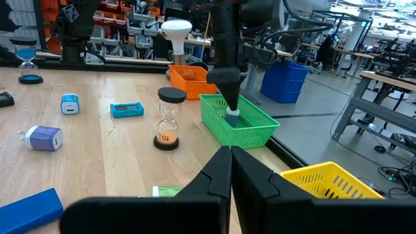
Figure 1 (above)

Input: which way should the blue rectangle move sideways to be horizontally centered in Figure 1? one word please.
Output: Right.
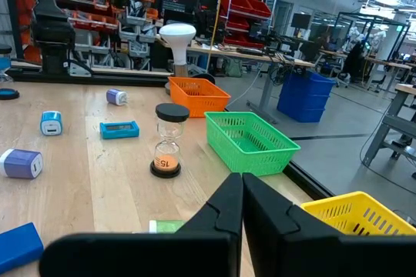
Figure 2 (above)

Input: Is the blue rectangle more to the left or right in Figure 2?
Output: Left.
